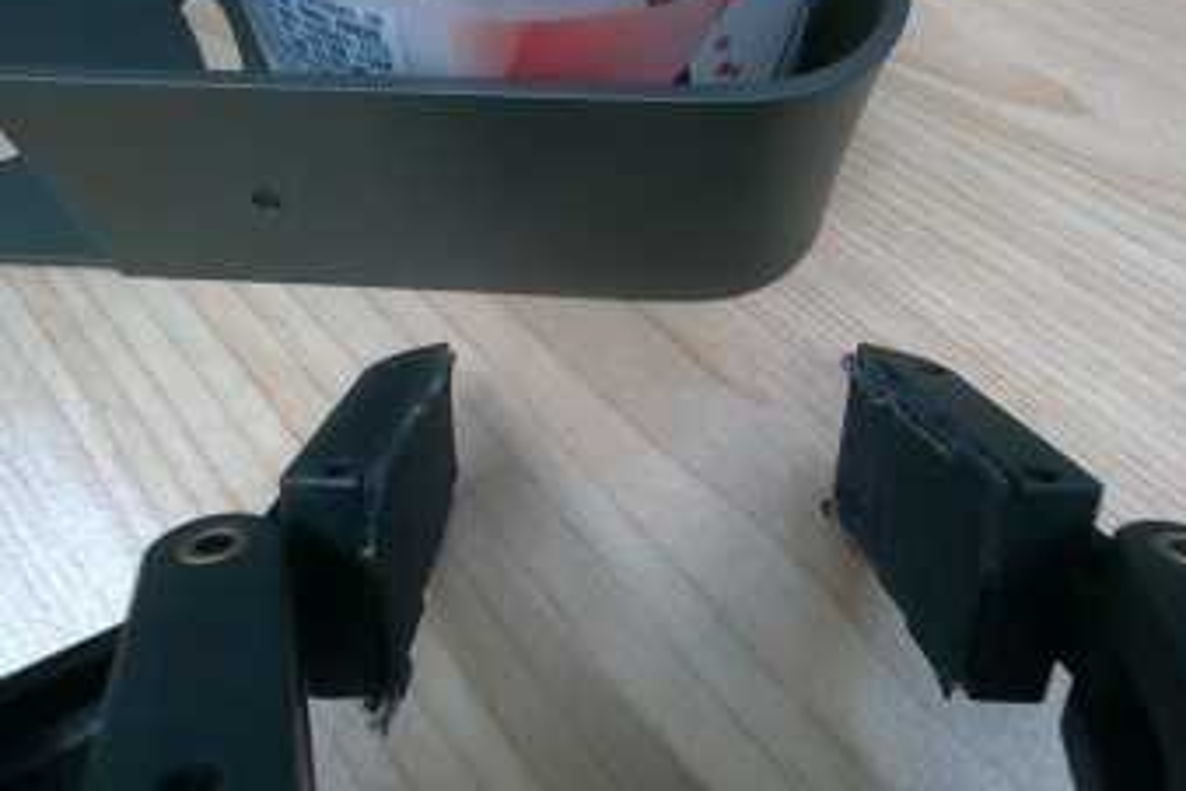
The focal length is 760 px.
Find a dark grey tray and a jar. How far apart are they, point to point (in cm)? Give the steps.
Dark grey tray: pixel (620, 190), depth: about 10.3 cm
Jar: pixel (582, 15), depth: about 8.7 cm
Offset across the image: about 1.7 cm
Depth offset = 10.3 - 8.7 = 1.6 cm
Distance = sqrt(offset across the image^2 + depth offset^2) = sqrt(1.7^2 + 1.6^2) = 2.3 cm
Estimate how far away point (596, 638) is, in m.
0.098
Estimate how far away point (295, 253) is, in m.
0.120
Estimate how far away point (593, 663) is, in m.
0.097
